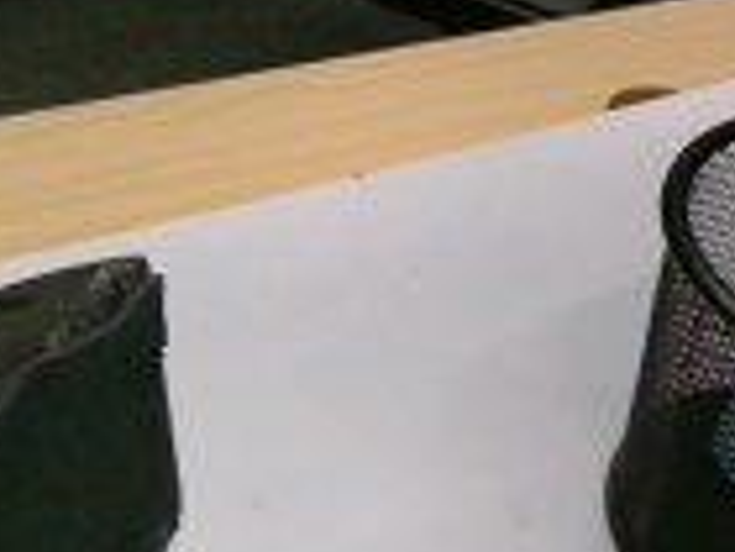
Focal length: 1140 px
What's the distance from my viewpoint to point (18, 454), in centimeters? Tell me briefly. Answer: In this image, the depth of point (18, 454) is roughly 8.0 centimeters.
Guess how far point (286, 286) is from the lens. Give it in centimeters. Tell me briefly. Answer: The z-distance from the camera to point (286, 286) is 35.0 centimeters.
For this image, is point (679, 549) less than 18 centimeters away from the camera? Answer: no
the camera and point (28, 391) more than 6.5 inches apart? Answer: no
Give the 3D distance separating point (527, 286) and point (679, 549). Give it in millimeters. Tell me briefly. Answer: The direct distance between point (527, 286) and point (679, 549) works out to 118 millimeters.
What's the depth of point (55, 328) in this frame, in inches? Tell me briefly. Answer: The range from the camera to point (55, 328) is 3.4 inches.
